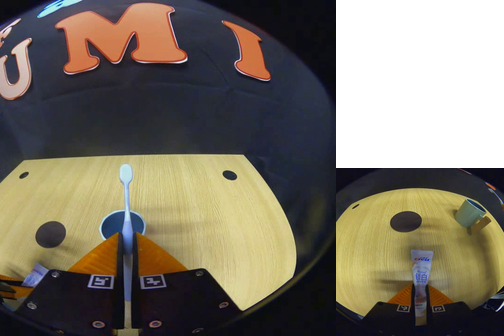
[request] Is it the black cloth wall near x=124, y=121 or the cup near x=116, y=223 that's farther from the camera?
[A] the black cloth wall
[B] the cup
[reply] A
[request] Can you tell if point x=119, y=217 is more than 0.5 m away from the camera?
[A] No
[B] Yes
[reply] A
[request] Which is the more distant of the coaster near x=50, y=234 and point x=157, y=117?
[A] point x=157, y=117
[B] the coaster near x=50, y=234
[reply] A
